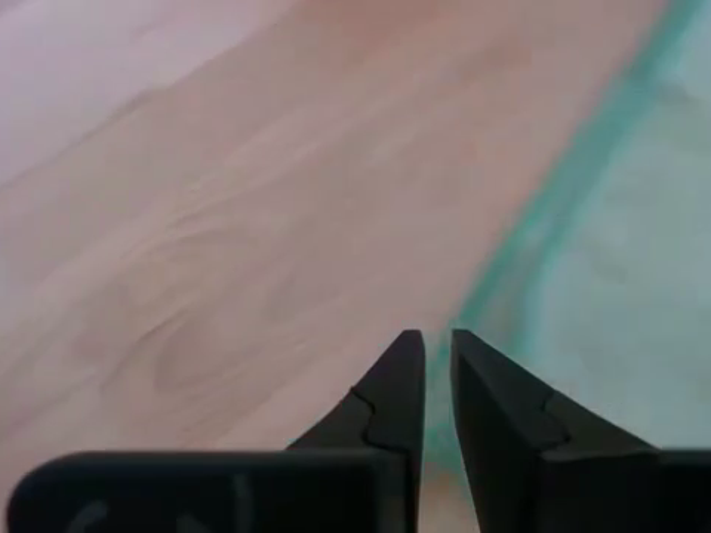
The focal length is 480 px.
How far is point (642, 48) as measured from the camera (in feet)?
0.648

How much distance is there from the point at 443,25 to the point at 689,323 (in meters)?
0.161

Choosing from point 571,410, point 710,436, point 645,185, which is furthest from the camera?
point 645,185

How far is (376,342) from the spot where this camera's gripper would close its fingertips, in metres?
0.063

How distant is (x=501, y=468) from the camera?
0.229 ft

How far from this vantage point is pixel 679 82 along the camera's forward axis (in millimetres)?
189

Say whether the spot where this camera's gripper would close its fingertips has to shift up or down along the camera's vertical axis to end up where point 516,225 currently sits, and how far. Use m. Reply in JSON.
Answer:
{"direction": "up", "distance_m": 0.035}

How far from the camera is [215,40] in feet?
0.755

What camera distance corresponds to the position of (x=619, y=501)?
0.130 feet

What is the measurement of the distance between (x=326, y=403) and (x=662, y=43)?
205 millimetres

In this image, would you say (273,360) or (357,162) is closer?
(273,360)

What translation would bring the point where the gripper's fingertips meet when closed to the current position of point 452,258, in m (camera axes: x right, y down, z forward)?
(0.017, -0.023, 0.068)

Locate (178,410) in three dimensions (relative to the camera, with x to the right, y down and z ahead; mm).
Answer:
(-61, 51, 172)

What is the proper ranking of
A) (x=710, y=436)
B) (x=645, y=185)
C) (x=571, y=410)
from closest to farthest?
1. (x=571, y=410)
2. (x=710, y=436)
3. (x=645, y=185)

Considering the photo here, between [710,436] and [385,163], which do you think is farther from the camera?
[385,163]

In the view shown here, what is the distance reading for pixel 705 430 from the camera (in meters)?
0.145

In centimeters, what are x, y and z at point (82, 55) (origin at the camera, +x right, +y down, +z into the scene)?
(-12.9, -10.0, 23.8)

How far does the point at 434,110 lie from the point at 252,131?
0.078 m

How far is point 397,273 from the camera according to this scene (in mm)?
178

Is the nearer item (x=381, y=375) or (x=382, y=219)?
(x=381, y=375)

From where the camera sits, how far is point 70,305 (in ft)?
0.630

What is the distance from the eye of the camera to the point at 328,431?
0.206 ft

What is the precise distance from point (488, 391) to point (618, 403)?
0.343ft

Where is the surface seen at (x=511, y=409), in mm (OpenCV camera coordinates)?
(22, 20, 66)

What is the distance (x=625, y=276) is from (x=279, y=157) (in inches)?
5.62

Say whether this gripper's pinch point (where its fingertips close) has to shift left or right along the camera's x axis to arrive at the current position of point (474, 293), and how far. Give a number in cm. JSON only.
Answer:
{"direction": "right", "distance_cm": 2.4}

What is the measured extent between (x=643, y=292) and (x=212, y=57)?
8.22 inches
